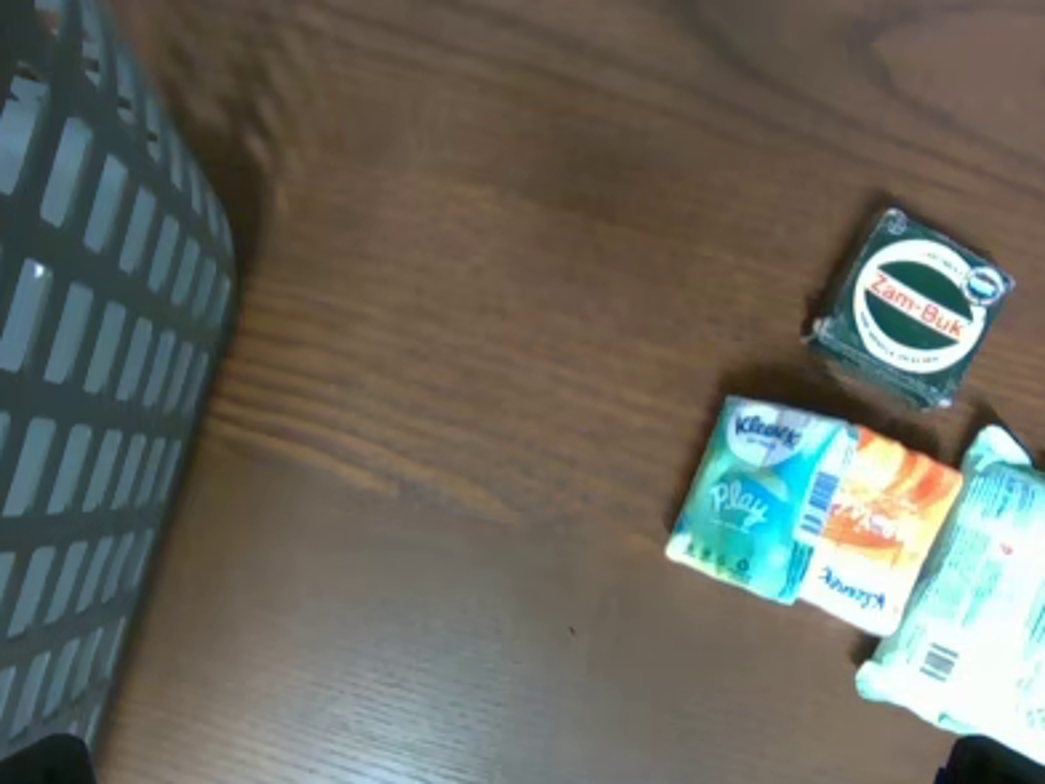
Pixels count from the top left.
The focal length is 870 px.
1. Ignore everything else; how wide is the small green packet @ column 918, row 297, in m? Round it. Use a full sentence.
A gripper closing on the small green packet @ column 918, row 297 needs an opening of about 0.06 m.
